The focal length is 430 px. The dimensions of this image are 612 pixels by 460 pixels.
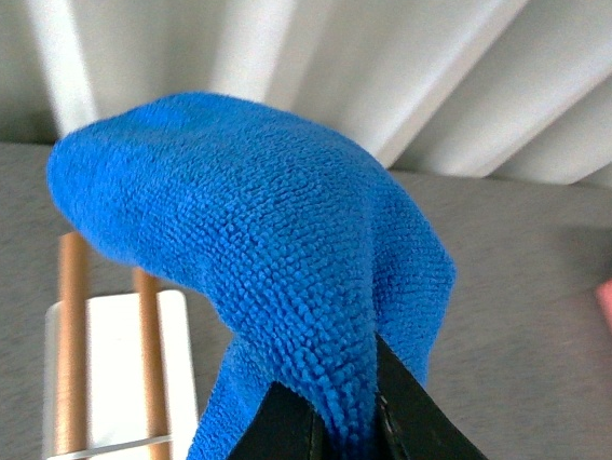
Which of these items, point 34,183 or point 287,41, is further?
point 34,183

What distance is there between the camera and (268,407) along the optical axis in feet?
0.22

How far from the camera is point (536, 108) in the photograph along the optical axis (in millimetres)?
471

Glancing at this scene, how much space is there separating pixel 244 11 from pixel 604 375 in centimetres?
52.2

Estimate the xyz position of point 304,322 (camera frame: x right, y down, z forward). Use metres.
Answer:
(0.000, 0.015, 0.072)

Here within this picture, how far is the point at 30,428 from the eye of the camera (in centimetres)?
30.5

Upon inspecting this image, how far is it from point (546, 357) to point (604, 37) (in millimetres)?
318

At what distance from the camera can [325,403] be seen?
0.07 metres

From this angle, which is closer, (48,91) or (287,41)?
(287,41)

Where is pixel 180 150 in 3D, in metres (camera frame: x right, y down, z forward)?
(-0.033, -0.021, 0.113)

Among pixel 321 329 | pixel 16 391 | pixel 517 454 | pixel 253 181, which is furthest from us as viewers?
pixel 517 454

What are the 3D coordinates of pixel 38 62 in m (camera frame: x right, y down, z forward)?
(-0.238, -0.149, 0.374)

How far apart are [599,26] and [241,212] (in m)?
0.44

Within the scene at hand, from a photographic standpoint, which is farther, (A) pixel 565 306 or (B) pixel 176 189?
(A) pixel 565 306

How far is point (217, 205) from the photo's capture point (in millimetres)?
90

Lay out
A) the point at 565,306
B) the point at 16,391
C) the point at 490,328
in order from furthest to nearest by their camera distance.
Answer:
the point at 565,306, the point at 490,328, the point at 16,391

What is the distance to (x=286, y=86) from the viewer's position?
1.297 ft

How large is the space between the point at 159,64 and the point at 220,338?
0.24m

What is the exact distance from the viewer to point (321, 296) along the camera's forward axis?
0.07 m

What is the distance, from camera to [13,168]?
393 millimetres

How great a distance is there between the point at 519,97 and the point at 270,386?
19.34 inches

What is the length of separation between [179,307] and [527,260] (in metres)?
0.41

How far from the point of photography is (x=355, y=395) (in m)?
0.07
